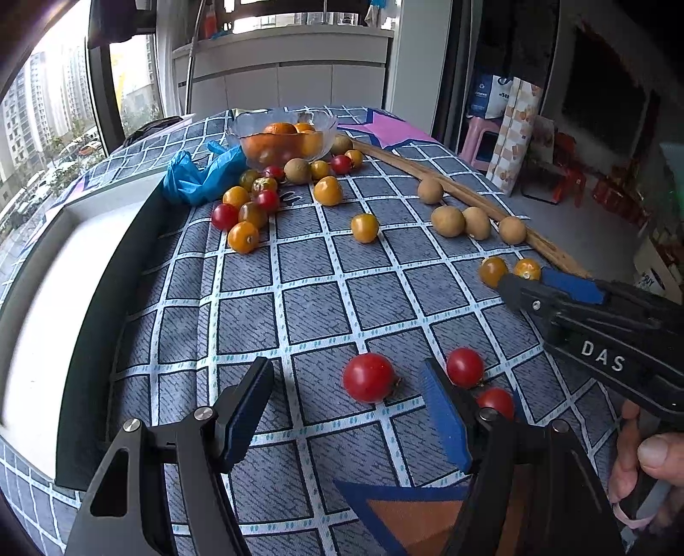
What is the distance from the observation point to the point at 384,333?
0.14m

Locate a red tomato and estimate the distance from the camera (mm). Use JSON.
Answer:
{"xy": [368, 377], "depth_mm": 107}

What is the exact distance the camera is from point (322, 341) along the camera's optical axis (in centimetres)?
13.5

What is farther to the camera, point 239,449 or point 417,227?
point 417,227

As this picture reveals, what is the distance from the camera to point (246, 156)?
0.22m

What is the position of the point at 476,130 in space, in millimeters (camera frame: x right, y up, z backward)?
(773, 958, -1200)

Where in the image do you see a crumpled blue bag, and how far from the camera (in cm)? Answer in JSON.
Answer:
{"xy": [201, 173], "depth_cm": 21.3}

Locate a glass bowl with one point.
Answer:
(282,139)

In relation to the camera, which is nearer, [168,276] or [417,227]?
[168,276]

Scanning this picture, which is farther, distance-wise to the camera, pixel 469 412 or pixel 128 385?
pixel 128 385

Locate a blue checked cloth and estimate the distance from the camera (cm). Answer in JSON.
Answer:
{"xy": [299, 291], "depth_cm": 15.6}

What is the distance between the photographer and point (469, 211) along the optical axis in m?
0.19

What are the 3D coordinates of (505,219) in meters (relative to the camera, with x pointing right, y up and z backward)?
(0.138, 0.063, -0.190)

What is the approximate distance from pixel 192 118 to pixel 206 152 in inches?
29.18

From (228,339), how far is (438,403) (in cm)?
10.9

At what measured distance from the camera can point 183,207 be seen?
213 mm

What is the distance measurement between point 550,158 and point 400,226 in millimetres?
2122

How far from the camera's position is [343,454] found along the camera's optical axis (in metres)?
0.10

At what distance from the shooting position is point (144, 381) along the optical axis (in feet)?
0.35

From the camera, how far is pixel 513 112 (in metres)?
0.98

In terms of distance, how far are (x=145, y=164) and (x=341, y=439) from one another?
0.47 metres
